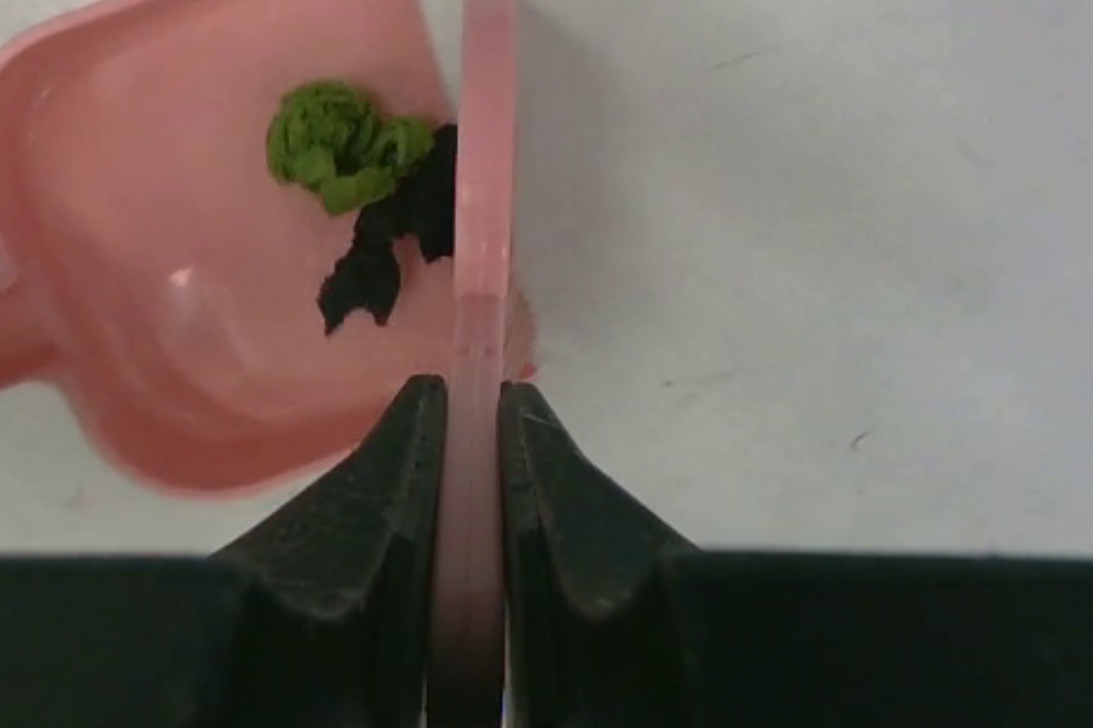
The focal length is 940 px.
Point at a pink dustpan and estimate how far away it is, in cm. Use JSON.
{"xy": [160, 264], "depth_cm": 28.2}
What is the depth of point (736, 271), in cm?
28.2
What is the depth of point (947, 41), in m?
0.254
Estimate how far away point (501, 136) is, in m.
0.155
